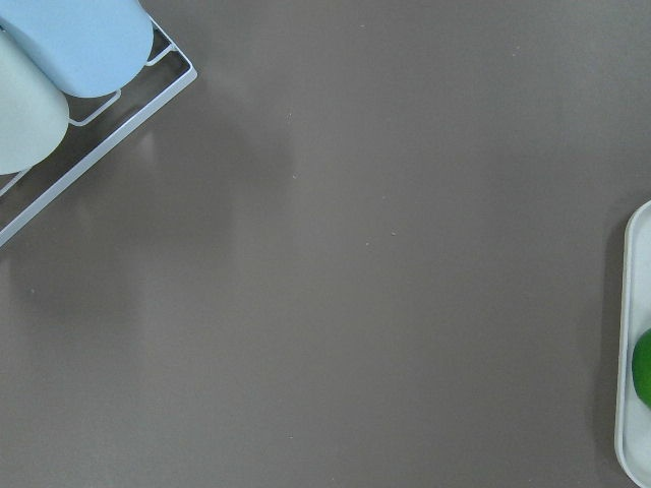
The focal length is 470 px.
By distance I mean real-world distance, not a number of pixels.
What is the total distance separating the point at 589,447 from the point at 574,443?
1.2cm

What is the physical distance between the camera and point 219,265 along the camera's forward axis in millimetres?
372

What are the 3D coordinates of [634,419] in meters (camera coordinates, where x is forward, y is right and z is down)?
(0.351, 0.230, 0.129)

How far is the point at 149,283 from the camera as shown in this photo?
1.218ft

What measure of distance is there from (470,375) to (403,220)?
5.11 inches

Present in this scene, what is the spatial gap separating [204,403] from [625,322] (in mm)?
324

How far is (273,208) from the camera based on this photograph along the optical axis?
376 millimetres

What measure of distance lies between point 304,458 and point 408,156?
0.247 metres

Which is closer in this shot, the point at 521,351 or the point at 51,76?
the point at 51,76

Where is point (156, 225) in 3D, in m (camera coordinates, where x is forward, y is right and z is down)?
(0.376, -0.135, -0.017)

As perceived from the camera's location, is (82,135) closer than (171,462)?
No

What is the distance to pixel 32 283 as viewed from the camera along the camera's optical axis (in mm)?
372

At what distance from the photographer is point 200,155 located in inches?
14.99

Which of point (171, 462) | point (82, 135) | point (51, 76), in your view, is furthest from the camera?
point (82, 135)

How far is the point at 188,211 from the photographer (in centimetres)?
37.6

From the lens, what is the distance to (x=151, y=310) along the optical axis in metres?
0.369

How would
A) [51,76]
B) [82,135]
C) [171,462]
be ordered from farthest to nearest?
[82,135]
[171,462]
[51,76]

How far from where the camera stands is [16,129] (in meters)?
0.270

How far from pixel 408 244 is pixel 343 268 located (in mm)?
55

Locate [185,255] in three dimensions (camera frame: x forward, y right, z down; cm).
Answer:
(37.3, -11.1, 0.7)

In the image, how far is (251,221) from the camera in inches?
14.77

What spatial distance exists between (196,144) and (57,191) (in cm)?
11.5
